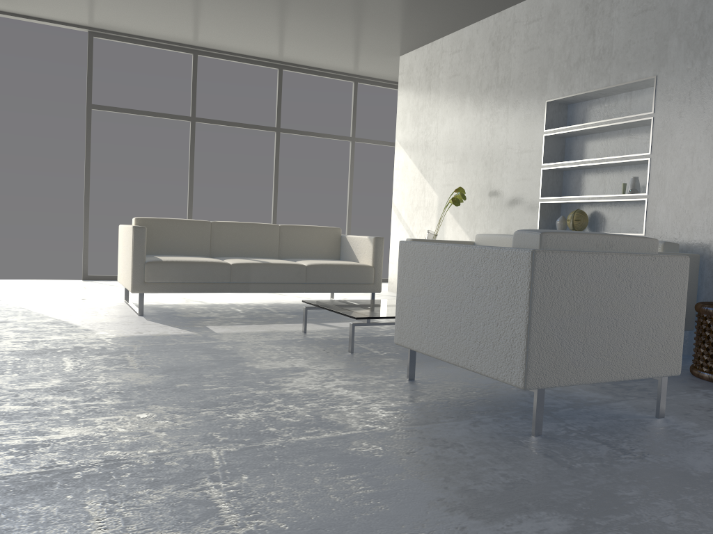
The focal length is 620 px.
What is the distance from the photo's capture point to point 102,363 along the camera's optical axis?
2675 mm

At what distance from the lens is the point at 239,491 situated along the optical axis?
1448 millimetres

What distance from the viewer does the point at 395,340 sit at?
2600mm

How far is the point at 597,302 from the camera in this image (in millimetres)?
2020

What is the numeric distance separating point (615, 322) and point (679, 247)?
180 cm

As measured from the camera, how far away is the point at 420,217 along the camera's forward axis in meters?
6.13

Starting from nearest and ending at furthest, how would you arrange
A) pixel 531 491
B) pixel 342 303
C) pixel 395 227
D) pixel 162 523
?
pixel 162 523, pixel 531 491, pixel 342 303, pixel 395 227

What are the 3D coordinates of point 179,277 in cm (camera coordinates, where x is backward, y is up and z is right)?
(-415, -7, -118)

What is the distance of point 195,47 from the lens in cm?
651

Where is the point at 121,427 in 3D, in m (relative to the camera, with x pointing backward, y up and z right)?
(-1.86, -0.48, -0.71)

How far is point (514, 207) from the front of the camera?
16.1ft

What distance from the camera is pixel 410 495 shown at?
1471mm

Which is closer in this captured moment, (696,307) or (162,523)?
(162,523)

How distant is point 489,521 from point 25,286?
17.3ft

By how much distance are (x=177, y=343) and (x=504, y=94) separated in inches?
132

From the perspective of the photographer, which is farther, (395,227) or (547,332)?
(395,227)

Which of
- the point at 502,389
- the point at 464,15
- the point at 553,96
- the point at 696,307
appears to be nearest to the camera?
the point at 502,389

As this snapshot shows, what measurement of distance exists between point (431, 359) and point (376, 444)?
134 centimetres

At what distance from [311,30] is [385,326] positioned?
3.20 m

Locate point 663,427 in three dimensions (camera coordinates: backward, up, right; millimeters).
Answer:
(-2119, -553, 1053)

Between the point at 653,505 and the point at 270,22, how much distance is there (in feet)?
17.2

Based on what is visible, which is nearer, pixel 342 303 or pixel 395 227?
pixel 342 303

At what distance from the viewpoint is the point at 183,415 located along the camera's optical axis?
200 centimetres
